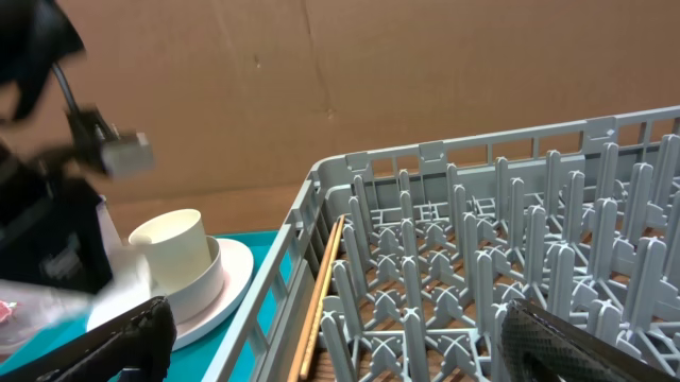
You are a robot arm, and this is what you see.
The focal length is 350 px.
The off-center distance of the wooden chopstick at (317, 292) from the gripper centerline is 2.1 cm to the left.
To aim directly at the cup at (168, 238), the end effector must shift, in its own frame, down.
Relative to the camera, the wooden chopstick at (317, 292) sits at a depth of 33.6 cm.
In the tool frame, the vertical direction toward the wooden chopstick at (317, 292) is down.
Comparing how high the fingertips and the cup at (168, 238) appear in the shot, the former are lower.
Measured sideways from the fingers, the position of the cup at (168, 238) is 17.7 cm to the left.
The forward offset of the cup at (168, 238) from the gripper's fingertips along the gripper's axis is 23.1 cm.
